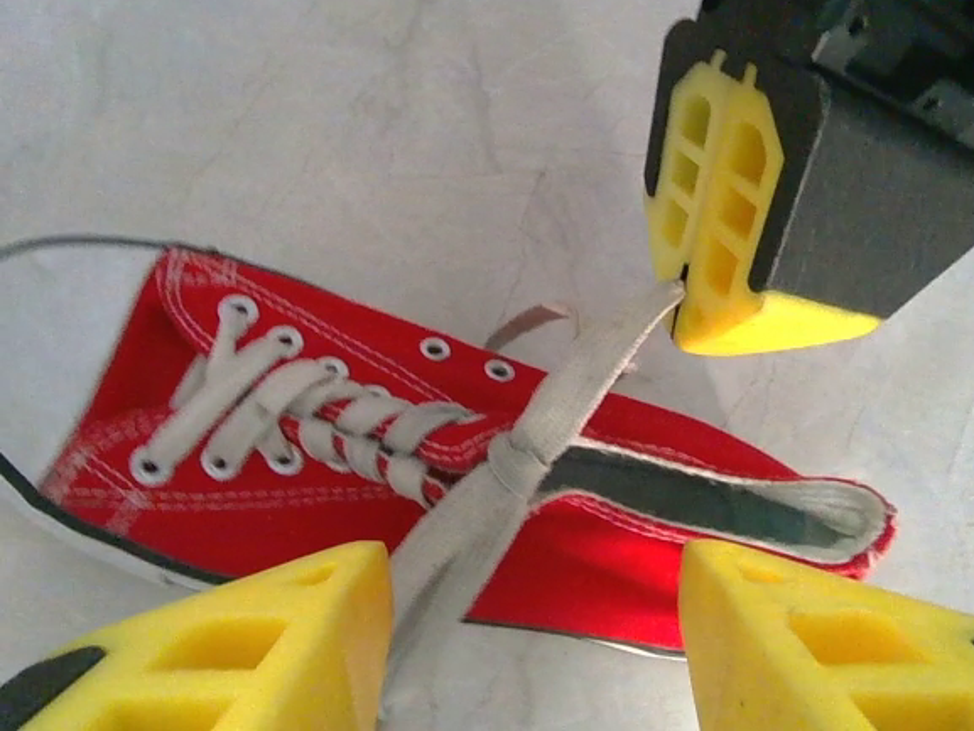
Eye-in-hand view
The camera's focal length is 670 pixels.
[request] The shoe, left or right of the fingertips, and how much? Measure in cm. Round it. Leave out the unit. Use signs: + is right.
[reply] -7
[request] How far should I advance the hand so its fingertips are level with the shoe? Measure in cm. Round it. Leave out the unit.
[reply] 7
